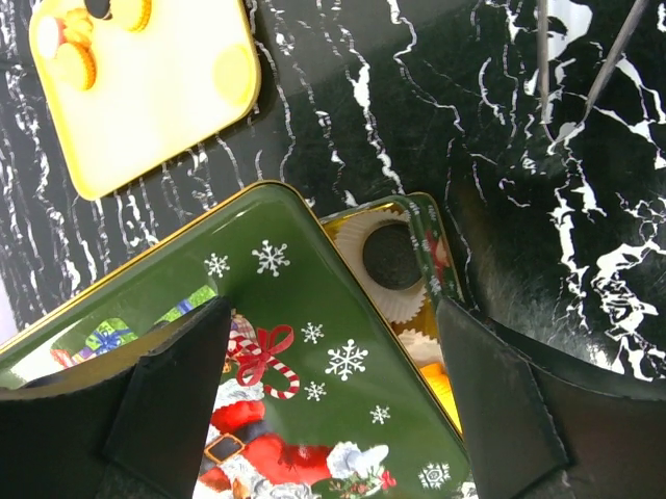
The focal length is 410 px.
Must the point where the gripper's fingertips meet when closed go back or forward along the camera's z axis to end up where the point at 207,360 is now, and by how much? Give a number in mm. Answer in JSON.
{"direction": "back", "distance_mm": 24}

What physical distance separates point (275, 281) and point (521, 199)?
0.172 meters

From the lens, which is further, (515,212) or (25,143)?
(25,143)

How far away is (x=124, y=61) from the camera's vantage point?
0.410 metres

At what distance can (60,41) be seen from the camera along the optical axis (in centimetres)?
44.1

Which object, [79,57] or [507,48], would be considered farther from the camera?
[79,57]

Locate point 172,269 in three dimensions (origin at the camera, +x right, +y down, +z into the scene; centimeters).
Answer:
(-6.1, 0.6, 15.1)

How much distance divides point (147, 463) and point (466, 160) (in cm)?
24.0

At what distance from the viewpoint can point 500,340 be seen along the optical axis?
10.0cm

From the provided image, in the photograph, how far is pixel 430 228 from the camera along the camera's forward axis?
0.256 metres

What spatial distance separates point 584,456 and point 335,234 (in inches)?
9.18

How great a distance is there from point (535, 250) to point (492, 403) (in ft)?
0.590

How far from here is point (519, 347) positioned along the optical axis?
9.5cm

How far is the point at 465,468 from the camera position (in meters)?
0.187

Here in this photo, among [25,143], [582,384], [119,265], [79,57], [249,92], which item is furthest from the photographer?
[25,143]

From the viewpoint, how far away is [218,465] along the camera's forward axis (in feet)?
0.558

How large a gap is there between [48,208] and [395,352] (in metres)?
0.577

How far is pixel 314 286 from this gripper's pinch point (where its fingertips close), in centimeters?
1.3

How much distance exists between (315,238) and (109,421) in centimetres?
9.5

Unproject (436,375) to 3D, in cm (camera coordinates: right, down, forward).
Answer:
(6.8, 8.4, 28.0)

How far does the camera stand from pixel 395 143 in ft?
0.934

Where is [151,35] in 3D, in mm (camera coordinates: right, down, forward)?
(-177, -208, 384)

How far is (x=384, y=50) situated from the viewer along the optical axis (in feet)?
0.906

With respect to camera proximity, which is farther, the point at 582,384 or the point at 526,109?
the point at 526,109

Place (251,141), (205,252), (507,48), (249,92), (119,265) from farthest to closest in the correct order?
(119,265) → (251,141) → (249,92) → (507,48) → (205,252)

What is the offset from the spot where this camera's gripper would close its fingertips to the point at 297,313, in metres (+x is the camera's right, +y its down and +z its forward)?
(-0.014, 0.004, 0.012)

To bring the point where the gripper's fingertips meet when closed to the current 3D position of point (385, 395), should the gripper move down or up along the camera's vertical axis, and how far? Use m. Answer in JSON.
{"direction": "down", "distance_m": 0.041}
